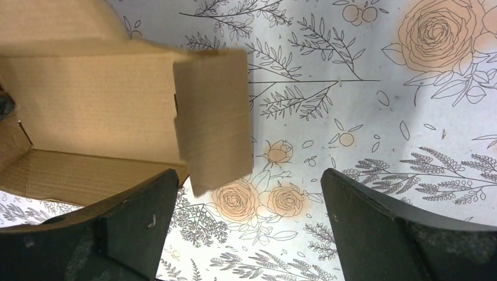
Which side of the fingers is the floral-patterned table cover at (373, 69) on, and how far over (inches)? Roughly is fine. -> Right 3 inches
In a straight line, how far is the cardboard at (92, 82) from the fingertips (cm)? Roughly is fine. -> 15 centimetres
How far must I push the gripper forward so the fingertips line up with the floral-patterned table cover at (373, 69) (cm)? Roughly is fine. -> 5 centimetres
